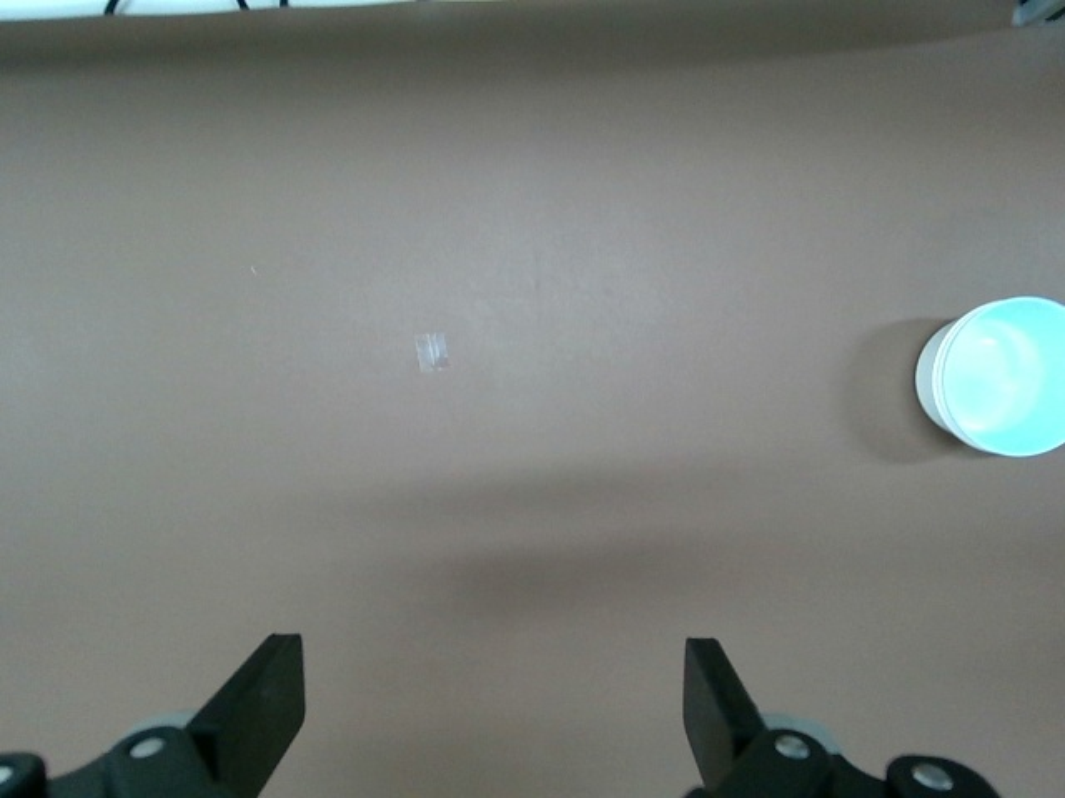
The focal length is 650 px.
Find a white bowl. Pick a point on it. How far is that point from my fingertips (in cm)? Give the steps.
Where the fingertips would meet: pixel (497, 649), depth ≈ 16.4 cm
White bowl: pixel (992, 366), depth ≈ 52.7 cm
Ahead = object depth − fingertip depth = 52.7 − 16.4 = 36.3 cm
Right of the fingertips ≈ 38.5 cm
Down from the fingertips ≈ -9.5 cm
Distance = √(ahead² + right² + down²) = √(36.3² + 38.5² + (-9.5)²) = 53.8 cm
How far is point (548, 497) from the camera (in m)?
0.538
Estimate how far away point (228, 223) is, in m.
0.527
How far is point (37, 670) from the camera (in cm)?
54.1
